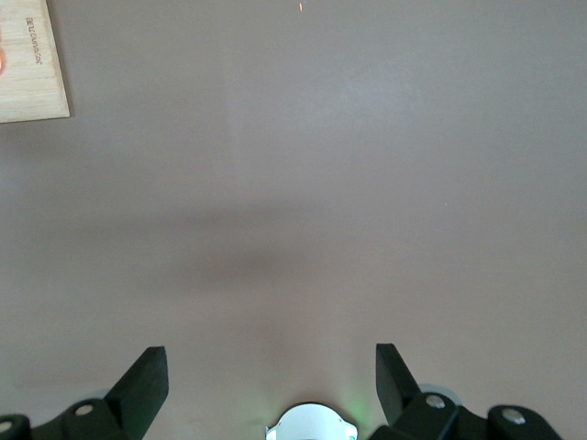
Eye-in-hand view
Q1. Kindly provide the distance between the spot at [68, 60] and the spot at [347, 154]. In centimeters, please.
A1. 50.0 centimeters.

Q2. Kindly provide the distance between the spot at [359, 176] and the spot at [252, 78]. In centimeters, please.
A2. 24.6 centimeters.

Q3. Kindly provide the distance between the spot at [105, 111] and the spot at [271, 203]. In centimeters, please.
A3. 33.0 centimeters.

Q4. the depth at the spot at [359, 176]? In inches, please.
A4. 24.5 inches.

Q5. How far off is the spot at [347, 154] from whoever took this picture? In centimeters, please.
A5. 61.5 centimeters.

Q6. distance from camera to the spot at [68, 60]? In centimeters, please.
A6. 59.6 centimeters.

